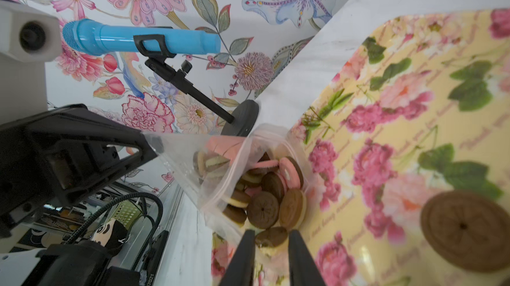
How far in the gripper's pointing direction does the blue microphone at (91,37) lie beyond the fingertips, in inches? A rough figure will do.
10 in
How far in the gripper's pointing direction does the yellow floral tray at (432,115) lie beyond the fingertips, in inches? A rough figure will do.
2 in
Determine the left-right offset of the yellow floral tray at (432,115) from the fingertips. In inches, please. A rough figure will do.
right by 4 in
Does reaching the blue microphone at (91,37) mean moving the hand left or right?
left
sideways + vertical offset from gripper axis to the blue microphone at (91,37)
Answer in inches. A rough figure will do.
left by 10 in and up by 3 in
